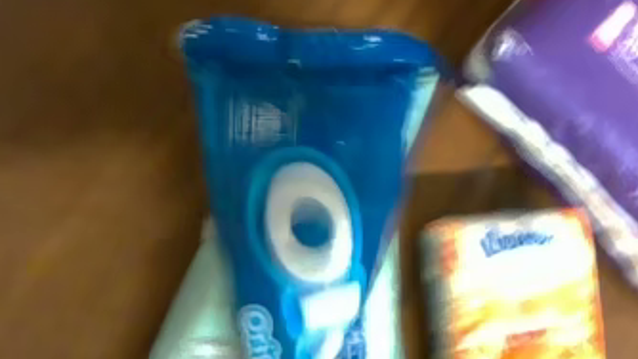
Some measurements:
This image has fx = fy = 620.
What depth would a depth sensor at the camera report for the spot at (54,21)?
Answer: 219 mm
Camera-to-spot at (27,249) range?
Answer: 207 mm
Camera-to-spot at (151,52) range?
Answer: 222 mm
Please determine how far apart the spot at (151,52) and the spot at (167,29) are.
Answer: 10 mm
How far into the scene is the spot at (170,266), counting from the camera?
Answer: 212 mm
